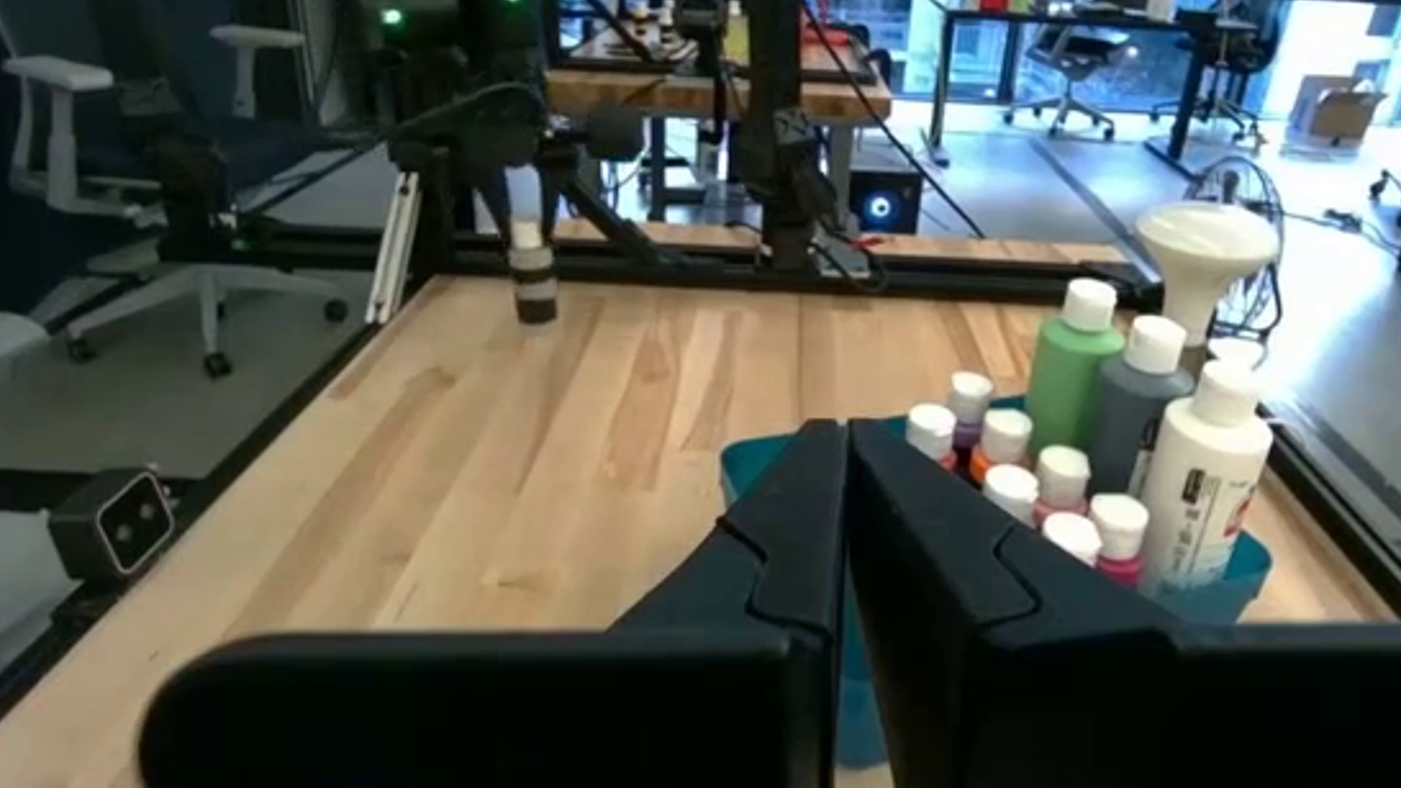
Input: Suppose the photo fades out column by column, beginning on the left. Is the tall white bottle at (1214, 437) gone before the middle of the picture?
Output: no
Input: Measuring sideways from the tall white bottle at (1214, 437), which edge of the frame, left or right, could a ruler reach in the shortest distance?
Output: right
